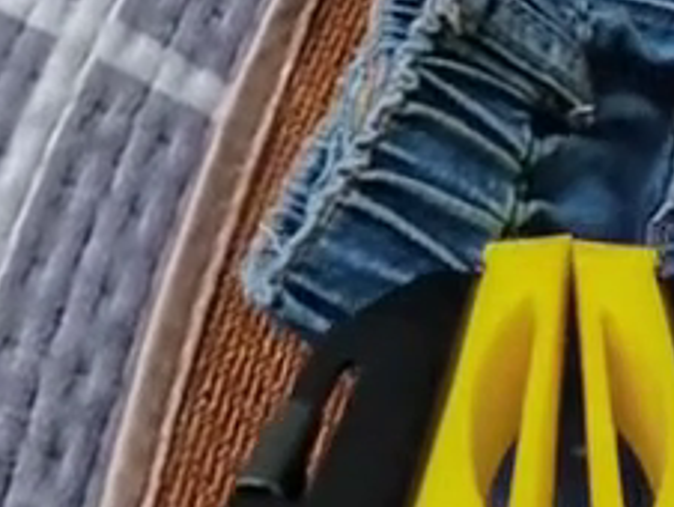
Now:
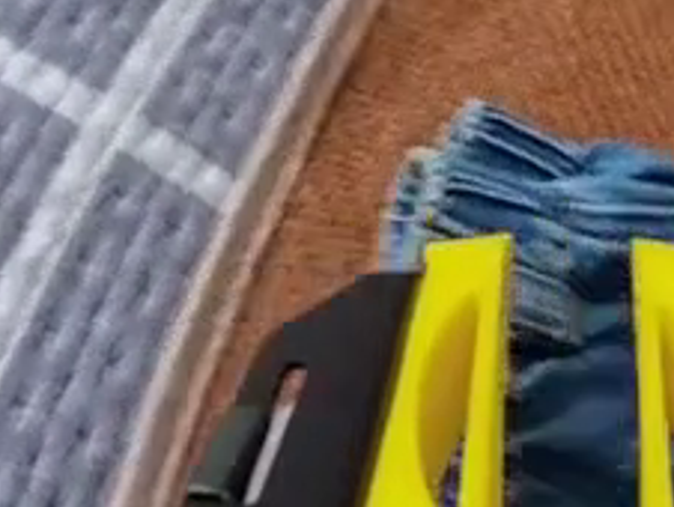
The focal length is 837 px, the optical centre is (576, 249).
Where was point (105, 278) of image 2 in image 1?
[93, 202]
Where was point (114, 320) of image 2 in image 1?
[105, 247]
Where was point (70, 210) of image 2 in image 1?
[50, 130]
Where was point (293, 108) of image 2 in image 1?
[285, 1]
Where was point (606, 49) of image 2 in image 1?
out of view
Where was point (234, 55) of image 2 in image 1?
out of view
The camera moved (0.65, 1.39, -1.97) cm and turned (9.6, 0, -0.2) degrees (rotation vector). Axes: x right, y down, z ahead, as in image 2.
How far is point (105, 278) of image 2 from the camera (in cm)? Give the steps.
In image 1: (93, 202)
Lens distortion: too large to triangulate
Depth ≈ 25.0 cm
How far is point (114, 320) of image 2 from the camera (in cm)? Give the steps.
In image 1: (105, 247)
Lens distortion: too large to triangulate
Depth ≈ 24.8 cm
